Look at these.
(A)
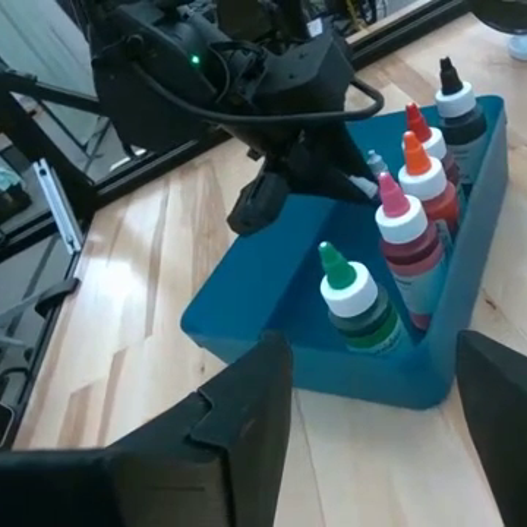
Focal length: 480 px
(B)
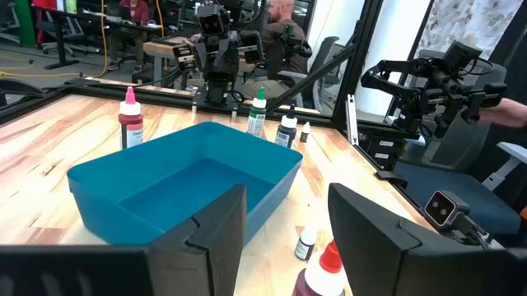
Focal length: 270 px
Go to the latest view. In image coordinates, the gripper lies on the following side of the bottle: right.
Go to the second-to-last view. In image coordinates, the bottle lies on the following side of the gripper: right.
